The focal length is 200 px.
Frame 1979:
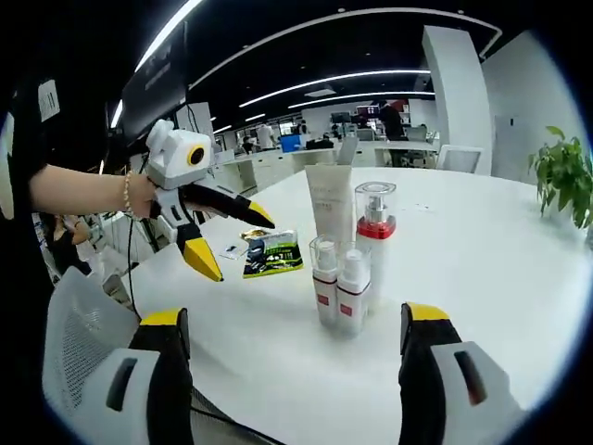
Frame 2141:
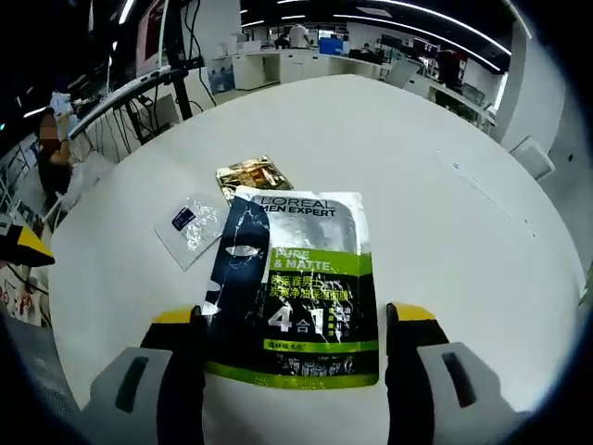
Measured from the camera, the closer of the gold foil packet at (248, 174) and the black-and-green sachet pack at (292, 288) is the black-and-green sachet pack.
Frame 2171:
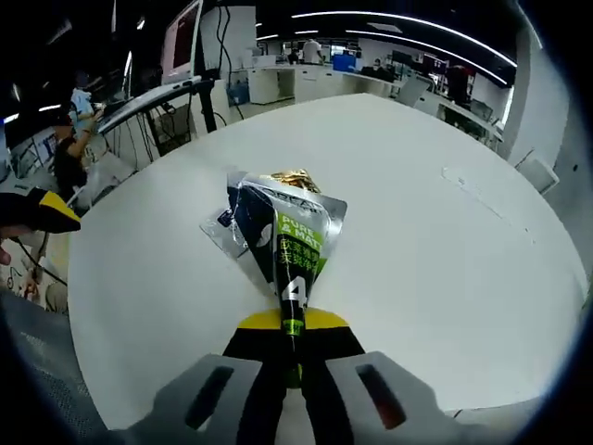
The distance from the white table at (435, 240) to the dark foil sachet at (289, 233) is 17 cm.
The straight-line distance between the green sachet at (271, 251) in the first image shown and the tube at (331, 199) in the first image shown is 24 cm.
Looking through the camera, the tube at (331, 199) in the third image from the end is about 21 cm away.
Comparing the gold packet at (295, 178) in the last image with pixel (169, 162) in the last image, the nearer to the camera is the gold packet at (295, 178) in the last image.
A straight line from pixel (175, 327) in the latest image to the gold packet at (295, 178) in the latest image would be 21 cm long.
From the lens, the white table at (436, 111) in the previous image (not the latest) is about 44 cm away.
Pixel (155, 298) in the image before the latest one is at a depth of 12 cm.
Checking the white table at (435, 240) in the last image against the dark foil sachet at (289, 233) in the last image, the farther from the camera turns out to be the white table.
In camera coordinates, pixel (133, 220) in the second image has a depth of 17 cm.
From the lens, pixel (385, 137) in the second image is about 27 cm away.
